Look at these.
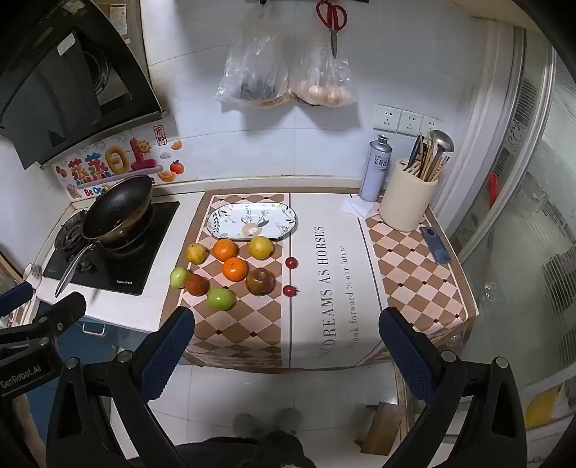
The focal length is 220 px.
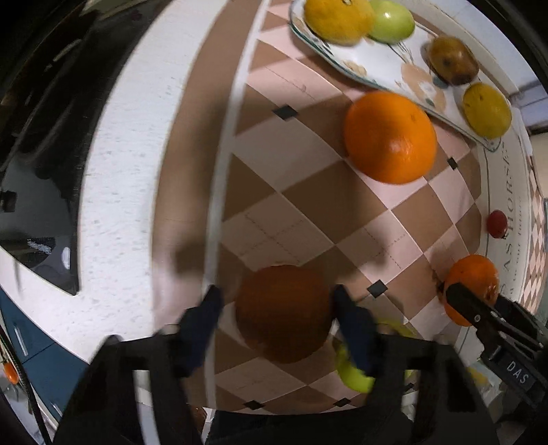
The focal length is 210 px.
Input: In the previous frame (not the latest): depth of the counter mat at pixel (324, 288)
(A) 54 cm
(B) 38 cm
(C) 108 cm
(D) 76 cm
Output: (A) 54 cm
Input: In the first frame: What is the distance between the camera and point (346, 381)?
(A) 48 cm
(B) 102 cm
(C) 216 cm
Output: (B) 102 cm
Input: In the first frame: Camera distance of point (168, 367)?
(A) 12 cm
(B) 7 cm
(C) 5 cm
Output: (B) 7 cm
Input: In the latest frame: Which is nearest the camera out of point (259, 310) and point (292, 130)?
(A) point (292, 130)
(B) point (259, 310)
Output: (B) point (259, 310)
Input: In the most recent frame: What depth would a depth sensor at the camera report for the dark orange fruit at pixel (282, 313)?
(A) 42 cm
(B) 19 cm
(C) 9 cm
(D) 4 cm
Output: (C) 9 cm
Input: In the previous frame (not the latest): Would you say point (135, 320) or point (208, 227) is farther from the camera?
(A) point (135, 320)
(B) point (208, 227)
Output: (B) point (208, 227)
